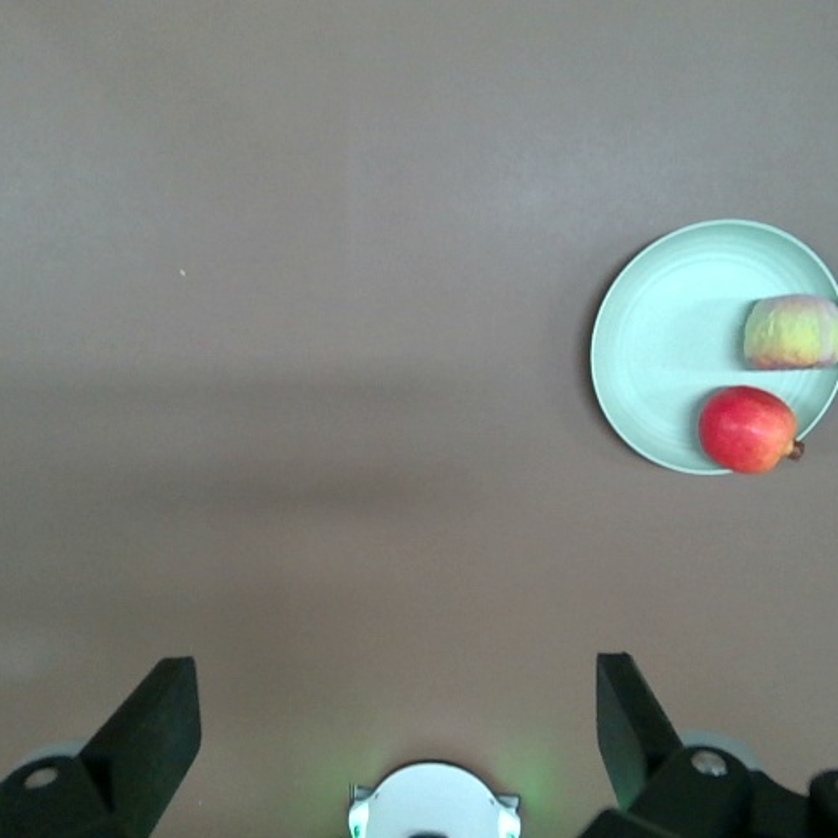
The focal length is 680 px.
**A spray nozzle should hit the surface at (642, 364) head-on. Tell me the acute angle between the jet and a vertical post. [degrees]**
3°

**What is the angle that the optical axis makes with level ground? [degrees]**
76°

